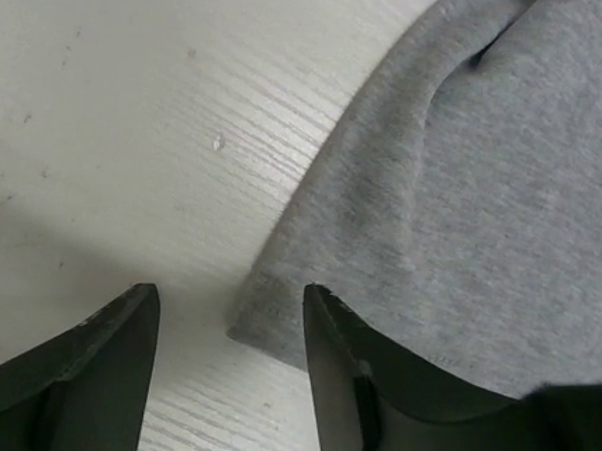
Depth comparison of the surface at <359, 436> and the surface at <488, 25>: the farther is the surface at <488, 25>.
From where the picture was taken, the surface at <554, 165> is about 193 mm away.
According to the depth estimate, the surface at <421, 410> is 65 mm from the camera.
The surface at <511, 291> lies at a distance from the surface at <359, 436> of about 131 mm.
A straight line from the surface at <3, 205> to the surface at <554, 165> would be 172 mm long.
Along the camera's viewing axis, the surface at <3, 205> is 133 mm out.
